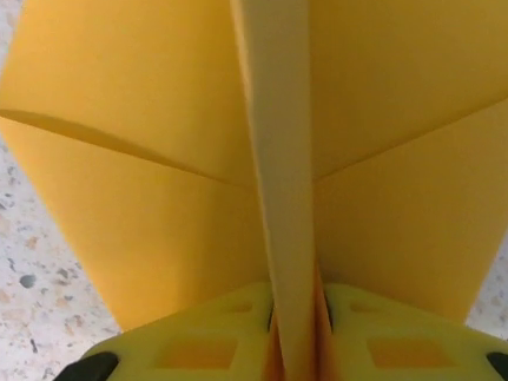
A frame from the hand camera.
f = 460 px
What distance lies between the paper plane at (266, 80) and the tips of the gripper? 5.7 cm.
